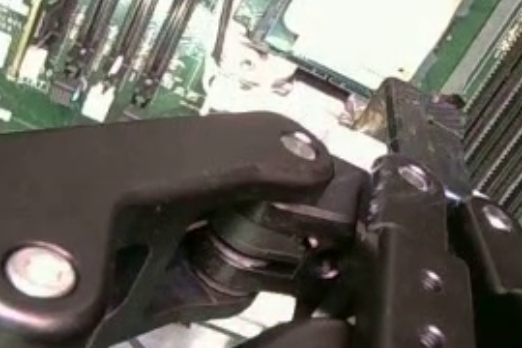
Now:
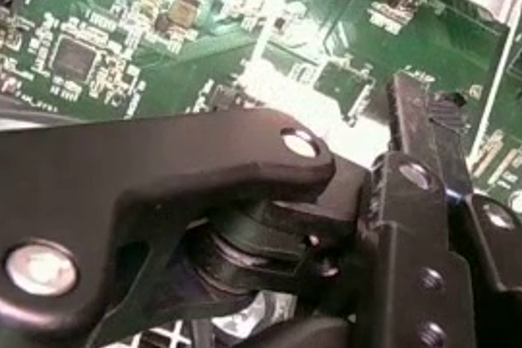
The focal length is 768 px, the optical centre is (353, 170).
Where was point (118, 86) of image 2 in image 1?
hidden
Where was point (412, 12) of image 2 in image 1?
hidden
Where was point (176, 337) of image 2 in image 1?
out of view
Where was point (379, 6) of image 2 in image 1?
hidden
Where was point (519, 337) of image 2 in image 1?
on the gripper
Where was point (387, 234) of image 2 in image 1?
on the gripper
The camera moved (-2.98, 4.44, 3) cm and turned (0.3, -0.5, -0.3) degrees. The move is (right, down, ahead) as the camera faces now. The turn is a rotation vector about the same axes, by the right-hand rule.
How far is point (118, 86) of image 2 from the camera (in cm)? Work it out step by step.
In image 1: hidden, so can't triangulate
Depth: about 23.3 cm
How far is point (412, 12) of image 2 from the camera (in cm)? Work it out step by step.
In image 1: hidden, so can't triangulate
Depth: about 22.1 cm
